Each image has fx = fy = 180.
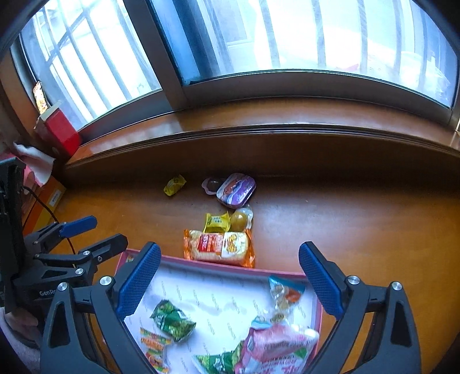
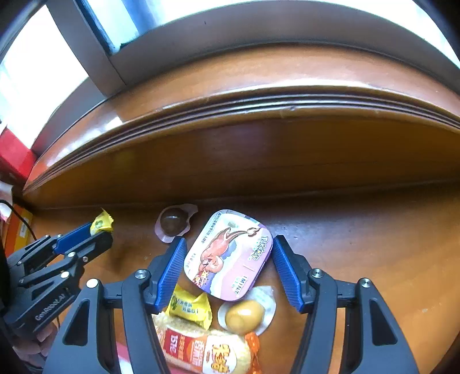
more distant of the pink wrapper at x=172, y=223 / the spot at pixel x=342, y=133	the pink wrapper at x=172, y=223
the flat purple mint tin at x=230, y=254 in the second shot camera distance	4 inches
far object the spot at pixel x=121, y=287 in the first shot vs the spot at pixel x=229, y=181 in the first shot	the spot at pixel x=229, y=181 in the first shot
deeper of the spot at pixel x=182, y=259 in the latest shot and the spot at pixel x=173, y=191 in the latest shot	the spot at pixel x=173, y=191 in the latest shot
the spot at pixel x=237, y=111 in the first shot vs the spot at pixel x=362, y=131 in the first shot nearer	the spot at pixel x=362, y=131 in the first shot
